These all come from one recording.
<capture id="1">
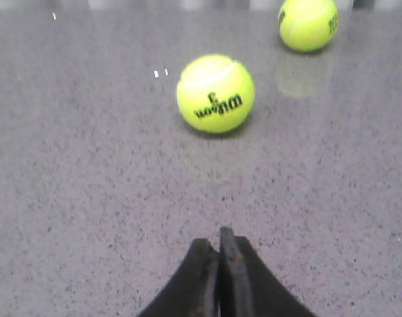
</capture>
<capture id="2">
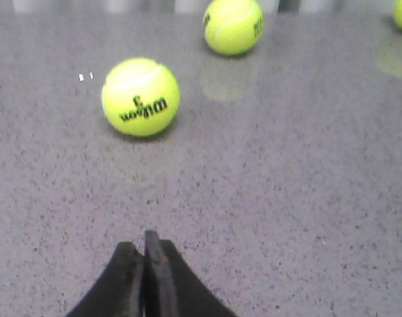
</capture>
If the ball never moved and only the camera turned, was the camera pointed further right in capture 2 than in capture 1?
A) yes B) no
A)
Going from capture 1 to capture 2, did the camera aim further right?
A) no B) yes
B)
